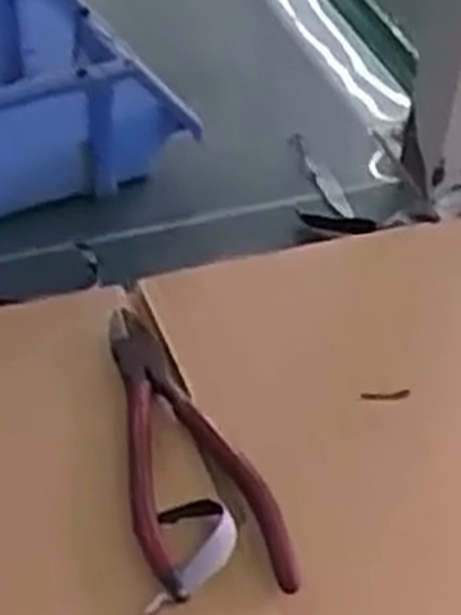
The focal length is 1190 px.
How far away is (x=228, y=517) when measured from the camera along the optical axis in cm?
46.4

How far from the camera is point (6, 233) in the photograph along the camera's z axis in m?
0.615

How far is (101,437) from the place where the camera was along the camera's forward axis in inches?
20.13

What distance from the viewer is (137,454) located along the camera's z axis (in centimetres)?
50.2

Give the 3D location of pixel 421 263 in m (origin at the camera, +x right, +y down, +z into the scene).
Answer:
(0.096, -0.022, 0.598)

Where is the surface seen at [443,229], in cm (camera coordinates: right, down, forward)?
(11.1, -4.0, 62.1)

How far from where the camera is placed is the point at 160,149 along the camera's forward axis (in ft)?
2.136

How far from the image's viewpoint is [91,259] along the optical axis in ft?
1.971

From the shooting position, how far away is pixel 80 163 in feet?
2.081

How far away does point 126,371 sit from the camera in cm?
52.4

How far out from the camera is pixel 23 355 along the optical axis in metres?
0.536

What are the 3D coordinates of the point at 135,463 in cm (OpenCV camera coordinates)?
(-4.0, 6.6, 49.8)
